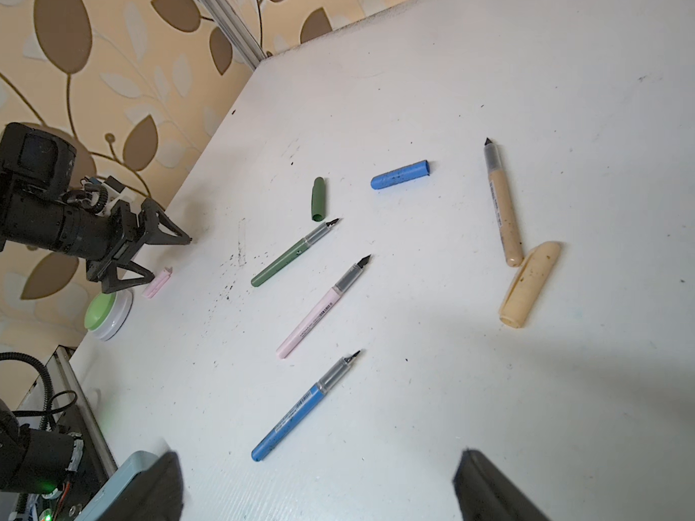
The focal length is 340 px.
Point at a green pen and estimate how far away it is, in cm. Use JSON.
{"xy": [313, 237], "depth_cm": 36.6}
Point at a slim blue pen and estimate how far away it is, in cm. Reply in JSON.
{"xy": [316, 392], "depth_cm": 27.3}
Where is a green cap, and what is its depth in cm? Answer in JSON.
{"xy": [320, 182], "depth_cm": 40.2}
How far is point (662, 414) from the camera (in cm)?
16.4
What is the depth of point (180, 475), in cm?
9.4
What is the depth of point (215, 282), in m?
0.45
